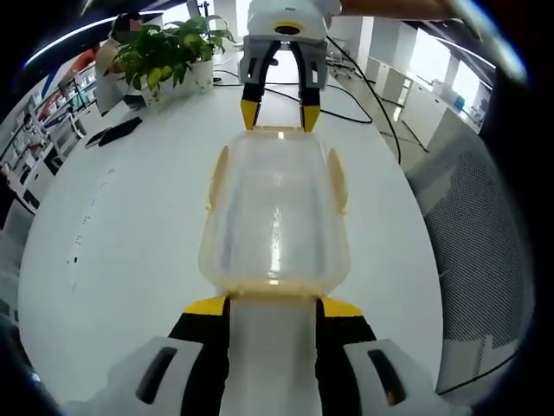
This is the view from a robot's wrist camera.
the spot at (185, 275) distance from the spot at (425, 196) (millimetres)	390
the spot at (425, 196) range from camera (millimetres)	246
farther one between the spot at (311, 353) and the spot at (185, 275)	spot at (185, 275)
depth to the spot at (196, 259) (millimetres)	189
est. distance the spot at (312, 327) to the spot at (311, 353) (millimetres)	28
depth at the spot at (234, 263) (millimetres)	176
